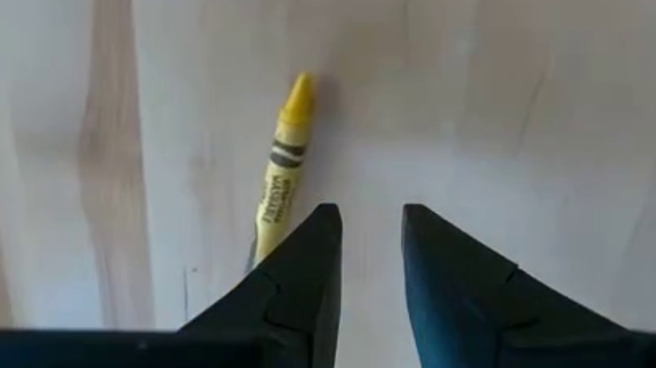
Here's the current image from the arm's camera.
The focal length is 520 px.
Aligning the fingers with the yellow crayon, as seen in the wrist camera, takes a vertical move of 0.02 m up.
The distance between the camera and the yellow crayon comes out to 0.13 m.
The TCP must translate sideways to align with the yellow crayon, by 0.02 m left.
